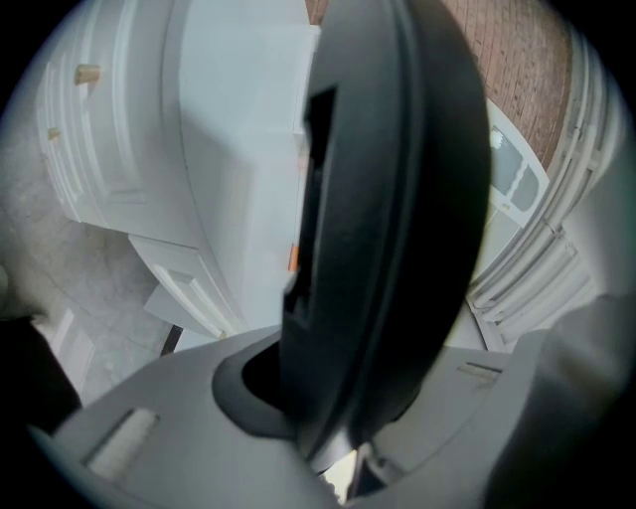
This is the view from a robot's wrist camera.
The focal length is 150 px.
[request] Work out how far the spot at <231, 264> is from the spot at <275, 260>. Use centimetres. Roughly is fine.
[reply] 30 centimetres
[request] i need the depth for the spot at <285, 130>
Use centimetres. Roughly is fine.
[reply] 26 centimetres
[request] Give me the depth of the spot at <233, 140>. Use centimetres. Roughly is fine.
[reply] 12 centimetres
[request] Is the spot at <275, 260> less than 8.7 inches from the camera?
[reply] no
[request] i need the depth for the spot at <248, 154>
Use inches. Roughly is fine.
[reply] 6 inches
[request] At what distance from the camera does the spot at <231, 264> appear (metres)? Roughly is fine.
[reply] 0.18 metres
